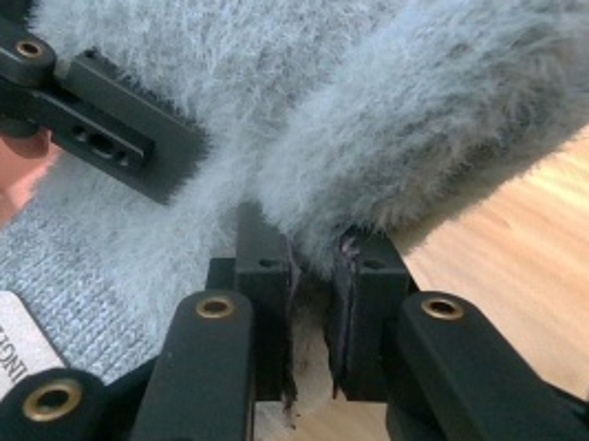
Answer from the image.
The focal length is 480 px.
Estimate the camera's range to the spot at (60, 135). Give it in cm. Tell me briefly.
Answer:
8.9 centimeters or so.
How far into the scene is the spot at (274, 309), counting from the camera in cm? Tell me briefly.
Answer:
About 7.9 centimeters from the camera.
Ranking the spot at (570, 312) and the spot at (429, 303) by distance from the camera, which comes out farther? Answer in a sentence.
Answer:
The spot at (570, 312) is deeper.
